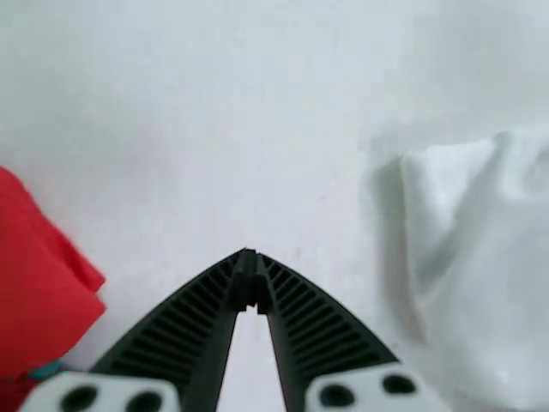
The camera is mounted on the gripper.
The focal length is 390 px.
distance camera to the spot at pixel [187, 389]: 7.6 centimeters
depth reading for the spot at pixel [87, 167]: 21.8 centimeters
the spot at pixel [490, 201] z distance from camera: 21.7 centimeters
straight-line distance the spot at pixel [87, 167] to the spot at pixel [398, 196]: 17.5 centimeters
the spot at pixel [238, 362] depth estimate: 22.0 centimeters
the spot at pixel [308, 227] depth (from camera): 21.8 centimeters
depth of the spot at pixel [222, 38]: 21.7 centimeters
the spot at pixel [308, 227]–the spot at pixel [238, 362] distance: 8.6 centimeters
